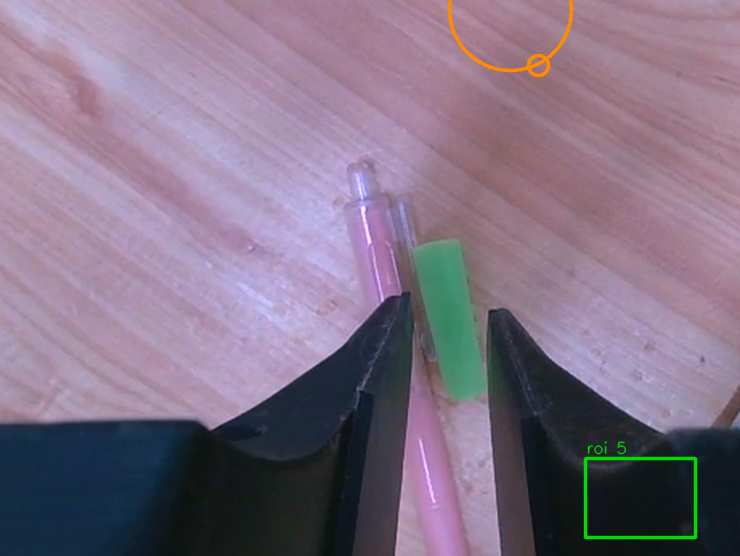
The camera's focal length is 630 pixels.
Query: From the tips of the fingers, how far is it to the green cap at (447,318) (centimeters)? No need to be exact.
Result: 1 centimetre
